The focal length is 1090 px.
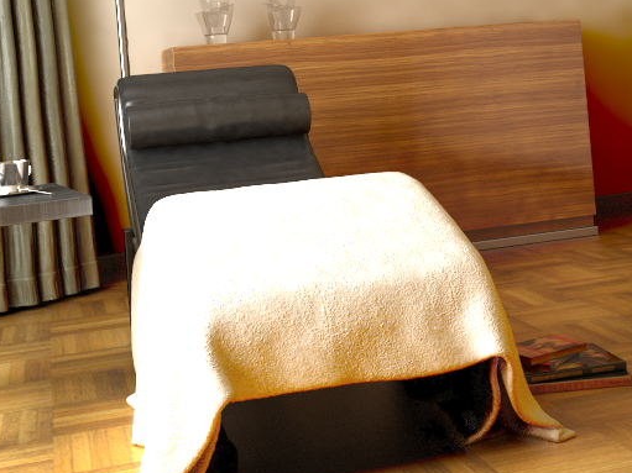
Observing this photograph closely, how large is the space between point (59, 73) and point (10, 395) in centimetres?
157

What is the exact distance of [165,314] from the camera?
2256 millimetres

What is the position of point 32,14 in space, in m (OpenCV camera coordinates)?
(-1.05, -0.82, 4.01)

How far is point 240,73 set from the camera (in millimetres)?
3538

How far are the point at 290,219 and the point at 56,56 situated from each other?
2.09 m

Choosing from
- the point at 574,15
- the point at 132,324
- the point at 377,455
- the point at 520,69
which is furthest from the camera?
the point at 574,15

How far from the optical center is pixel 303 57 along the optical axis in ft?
13.5

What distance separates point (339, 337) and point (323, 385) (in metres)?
0.09

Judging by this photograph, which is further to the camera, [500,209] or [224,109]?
[500,209]

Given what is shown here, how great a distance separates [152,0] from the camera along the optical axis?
14.4ft

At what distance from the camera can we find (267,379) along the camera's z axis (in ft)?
6.69

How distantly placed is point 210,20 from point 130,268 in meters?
1.24

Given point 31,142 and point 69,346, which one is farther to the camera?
point 31,142

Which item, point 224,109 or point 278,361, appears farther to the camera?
point 224,109

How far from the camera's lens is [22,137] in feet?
12.9

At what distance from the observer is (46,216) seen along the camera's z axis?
8.21ft

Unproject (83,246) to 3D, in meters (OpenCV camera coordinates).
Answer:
(-0.87, 0.03, 4.19)

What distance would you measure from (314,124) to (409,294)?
2.13m

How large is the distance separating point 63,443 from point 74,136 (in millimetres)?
1883

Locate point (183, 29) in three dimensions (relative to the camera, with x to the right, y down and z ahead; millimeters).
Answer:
(-546, -848, 4442)

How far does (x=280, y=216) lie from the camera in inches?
90.5

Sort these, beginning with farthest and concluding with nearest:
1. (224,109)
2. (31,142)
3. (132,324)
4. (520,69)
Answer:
(520,69), (31,142), (224,109), (132,324)

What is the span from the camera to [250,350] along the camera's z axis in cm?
203
